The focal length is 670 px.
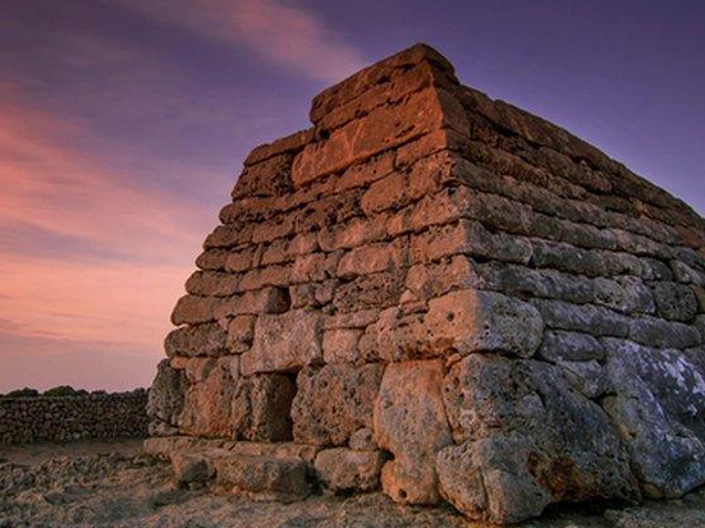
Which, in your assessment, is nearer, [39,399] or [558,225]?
[558,225]

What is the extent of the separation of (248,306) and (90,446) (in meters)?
12.4

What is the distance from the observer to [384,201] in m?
5.60

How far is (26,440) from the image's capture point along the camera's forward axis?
16487mm

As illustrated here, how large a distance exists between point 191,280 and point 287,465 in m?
2.82

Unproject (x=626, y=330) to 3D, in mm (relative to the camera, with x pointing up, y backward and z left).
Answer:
(-547, -5574, -2230)

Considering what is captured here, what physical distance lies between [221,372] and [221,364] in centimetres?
9

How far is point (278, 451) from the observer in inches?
215

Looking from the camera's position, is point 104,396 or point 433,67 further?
point 104,396

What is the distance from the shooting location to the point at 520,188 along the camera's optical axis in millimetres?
5704

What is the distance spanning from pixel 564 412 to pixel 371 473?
1.38 m

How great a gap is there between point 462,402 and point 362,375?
1.06 metres

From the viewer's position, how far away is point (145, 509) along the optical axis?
492 cm

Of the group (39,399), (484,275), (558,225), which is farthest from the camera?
(39,399)

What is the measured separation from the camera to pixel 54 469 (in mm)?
6003

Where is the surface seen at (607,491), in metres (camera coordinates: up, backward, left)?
(-1.49, -4.41, -1.66)

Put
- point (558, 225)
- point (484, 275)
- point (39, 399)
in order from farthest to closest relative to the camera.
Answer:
1. point (39, 399)
2. point (558, 225)
3. point (484, 275)

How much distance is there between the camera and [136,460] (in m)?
6.43

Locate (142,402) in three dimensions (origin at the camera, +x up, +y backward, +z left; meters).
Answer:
(-4.06, -19.15, 6.17)

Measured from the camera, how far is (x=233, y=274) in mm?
6852

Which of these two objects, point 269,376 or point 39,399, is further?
point 39,399

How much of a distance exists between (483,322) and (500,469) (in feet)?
3.10

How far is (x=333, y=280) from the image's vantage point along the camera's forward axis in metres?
5.74
